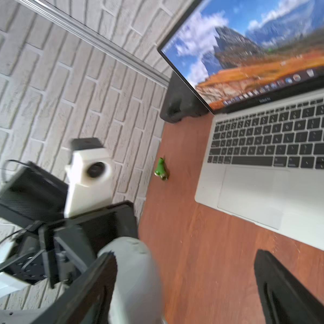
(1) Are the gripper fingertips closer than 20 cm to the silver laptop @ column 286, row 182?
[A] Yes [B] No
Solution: [B] No
